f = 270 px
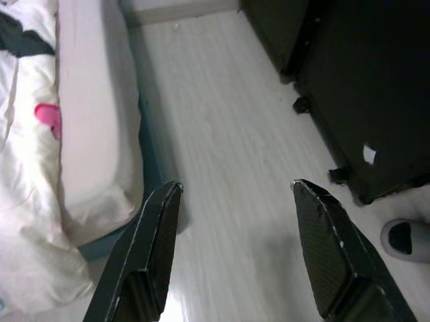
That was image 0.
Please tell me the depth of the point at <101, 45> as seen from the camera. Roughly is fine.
54 cm, roughly.

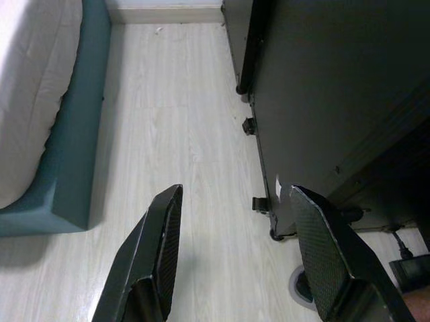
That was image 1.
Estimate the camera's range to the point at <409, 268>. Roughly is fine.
Roughly 72 cm from the viewpoint.

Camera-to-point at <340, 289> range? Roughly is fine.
Maybe 7 cm.

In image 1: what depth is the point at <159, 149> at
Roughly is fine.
Looks like 86 cm.

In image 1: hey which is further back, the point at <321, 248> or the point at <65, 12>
The point at <65, 12> is the farther one.

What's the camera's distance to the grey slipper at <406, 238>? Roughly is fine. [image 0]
Somewhere near 74 cm.

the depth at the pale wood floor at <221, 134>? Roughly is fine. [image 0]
Estimated at 89 cm.

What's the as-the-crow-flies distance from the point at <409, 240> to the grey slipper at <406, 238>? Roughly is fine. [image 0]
Around 1 cm, point to point.

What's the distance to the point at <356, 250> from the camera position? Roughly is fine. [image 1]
7 cm or so.

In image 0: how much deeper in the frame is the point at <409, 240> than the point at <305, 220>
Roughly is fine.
Something like 63 cm.

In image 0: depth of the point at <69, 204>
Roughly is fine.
Close to 41 cm.

